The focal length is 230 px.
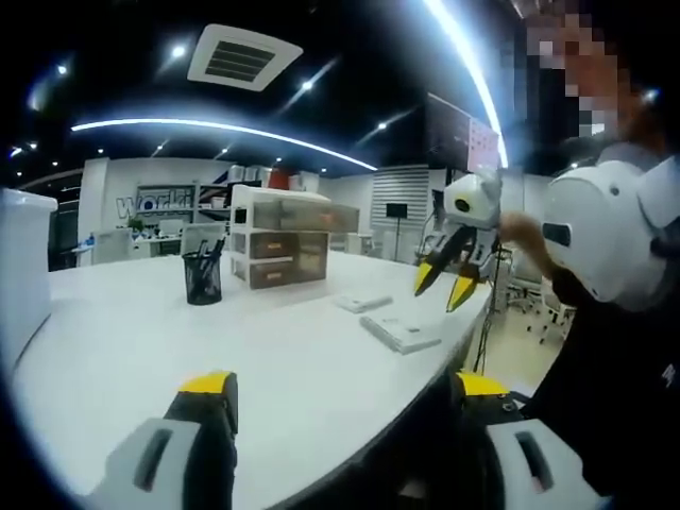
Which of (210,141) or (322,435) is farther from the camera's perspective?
(210,141)

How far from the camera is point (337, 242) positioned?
4.313 m

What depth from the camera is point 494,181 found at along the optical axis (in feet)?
0.746

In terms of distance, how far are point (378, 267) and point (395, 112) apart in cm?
313.5

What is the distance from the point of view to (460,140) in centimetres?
88.2

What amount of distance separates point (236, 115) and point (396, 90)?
251.1cm

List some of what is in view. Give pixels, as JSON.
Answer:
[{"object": "tabletop", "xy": [149, 339]}]

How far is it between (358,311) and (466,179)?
0.975ft

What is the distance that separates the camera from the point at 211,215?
4353mm

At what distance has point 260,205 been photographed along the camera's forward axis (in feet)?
1.483

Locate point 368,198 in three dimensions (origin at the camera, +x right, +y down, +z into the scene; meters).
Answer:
(0.611, -1.865, 5.571)

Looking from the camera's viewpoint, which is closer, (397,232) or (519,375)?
(519,375)

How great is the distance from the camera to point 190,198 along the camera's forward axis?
3998 millimetres

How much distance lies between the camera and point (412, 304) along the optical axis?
0.484 metres

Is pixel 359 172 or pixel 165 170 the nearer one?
pixel 165 170

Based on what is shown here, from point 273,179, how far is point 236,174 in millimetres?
927

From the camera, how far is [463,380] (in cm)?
9.1

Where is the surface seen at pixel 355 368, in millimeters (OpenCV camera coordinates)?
(13, 116, 248)
